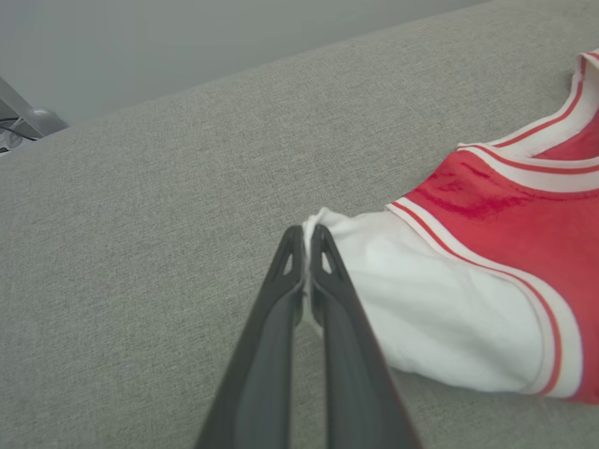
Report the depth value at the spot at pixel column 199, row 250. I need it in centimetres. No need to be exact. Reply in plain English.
From where the picture was taken, the spot at pixel column 199, row 250 is about 20 centimetres away.
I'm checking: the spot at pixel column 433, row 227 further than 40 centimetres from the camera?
no
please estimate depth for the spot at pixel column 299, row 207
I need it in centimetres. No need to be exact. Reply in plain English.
The spot at pixel column 299, row 207 appears at a camera distance of 21 centimetres.
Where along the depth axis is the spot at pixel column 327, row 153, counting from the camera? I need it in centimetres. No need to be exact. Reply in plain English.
The depth of the spot at pixel column 327, row 153 is 23 centimetres.
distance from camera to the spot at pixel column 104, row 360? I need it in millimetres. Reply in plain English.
Seen from the camera, the spot at pixel column 104, row 360 lies at a depth of 176 millimetres.
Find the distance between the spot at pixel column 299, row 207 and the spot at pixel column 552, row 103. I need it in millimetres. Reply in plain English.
distance from the spot at pixel column 299, row 207 to the spot at pixel column 552, row 103 is roughly 217 millimetres
